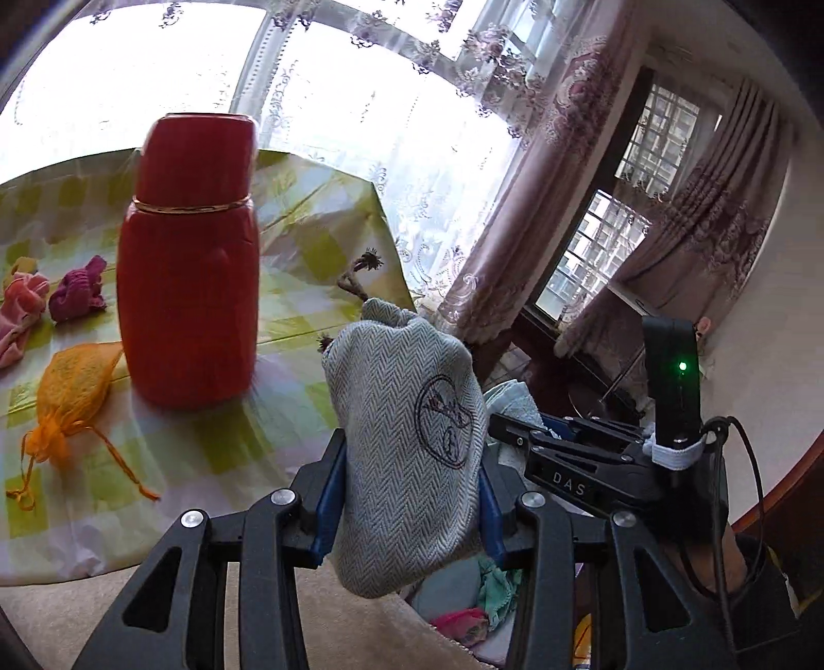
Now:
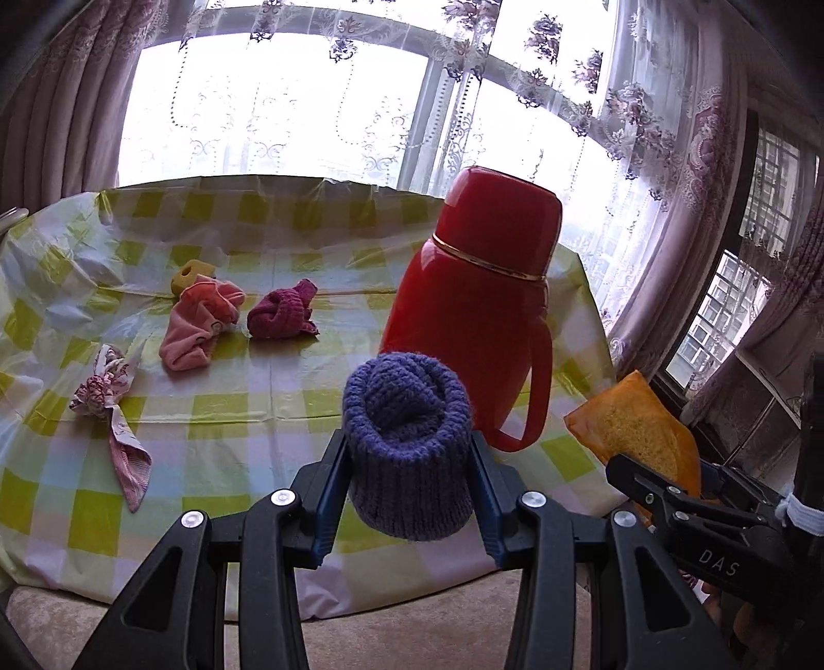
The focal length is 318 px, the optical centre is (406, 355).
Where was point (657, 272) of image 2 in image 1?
[511, 207]
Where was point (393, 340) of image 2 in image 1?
[120, 304]
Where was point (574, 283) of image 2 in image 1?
[365, 212]
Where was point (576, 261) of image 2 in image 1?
[369, 189]
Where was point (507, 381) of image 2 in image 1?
[207, 324]
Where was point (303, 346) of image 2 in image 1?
[95, 321]
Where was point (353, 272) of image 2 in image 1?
hidden
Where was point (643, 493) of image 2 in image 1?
moved
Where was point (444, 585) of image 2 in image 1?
hidden
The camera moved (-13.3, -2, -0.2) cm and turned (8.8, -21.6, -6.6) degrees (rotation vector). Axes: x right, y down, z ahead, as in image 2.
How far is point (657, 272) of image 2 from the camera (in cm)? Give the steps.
Match in image 1: (511, 207)
Lens distortion: too large to triangulate
Estimated depth ~ 91.0 cm
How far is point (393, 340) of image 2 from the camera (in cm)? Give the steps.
Match in image 1: (120, 304)
Lens distortion: too large to triangulate
Estimated depth ~ 25.1 cm
